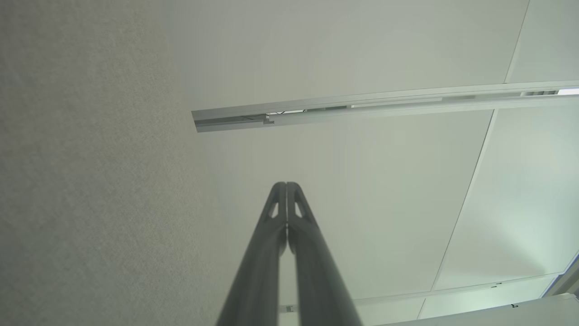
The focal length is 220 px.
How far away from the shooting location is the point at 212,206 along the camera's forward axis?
381 mm

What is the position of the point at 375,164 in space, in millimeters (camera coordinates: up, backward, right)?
(26, -796, 305)

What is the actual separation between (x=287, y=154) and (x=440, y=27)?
1.883 feet

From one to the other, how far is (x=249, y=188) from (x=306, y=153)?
24.4cm

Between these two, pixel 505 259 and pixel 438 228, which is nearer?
pixel 438 228

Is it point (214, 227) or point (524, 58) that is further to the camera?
point (524, 58)

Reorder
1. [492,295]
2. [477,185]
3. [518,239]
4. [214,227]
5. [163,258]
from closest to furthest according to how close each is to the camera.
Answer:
[163,258] < [214,227] < [477,185] < [518,239] < [492,295]

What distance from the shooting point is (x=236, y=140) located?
72.5cm

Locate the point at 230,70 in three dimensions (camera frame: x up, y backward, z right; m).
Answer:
(0.285, -0.620, -0.169)

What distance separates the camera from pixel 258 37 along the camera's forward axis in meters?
0.58

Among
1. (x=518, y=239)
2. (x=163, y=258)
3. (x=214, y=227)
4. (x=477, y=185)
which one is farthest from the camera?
(x=518, y=239)

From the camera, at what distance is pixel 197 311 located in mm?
285

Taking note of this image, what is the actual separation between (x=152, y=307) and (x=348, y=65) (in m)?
0.68

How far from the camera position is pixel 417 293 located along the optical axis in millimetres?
1145

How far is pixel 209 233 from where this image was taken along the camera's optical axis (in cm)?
35.3

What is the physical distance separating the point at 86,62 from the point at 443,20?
0.80 meters

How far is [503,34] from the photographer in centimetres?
62.3

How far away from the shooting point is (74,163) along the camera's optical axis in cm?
13.8

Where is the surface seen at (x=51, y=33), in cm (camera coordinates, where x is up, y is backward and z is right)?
(8.6, -12.6, -14.9)

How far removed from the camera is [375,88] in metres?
0.67

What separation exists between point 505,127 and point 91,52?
1.10m

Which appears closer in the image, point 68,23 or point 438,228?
point 68,23

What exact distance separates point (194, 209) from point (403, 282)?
1171 mm
